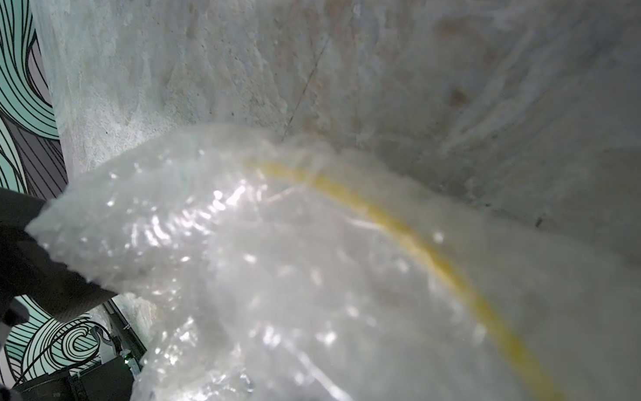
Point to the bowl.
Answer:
(419, 246)

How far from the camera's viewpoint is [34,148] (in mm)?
454

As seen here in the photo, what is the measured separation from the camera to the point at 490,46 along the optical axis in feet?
0.266

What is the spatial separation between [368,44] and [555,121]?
0.181 ft

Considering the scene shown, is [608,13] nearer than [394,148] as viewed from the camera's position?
Yes

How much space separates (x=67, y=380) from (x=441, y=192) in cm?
46.7

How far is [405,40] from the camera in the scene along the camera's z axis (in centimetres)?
9.3

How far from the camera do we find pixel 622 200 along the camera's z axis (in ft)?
0.236

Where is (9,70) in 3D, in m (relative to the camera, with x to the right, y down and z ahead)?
(-0.470, -0.184, 0.409)

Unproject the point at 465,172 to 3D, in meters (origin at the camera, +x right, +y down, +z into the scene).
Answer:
(0.041, -0.007, 0.089)

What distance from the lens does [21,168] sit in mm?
448

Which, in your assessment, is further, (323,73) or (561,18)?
(323,73)

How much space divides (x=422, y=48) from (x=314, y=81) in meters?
0.040

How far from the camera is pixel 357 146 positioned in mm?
108

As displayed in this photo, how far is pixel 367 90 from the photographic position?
0.336 feet

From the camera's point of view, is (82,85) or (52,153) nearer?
(82,85)

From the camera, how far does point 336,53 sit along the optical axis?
10.7 cm

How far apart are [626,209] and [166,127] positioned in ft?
0.722
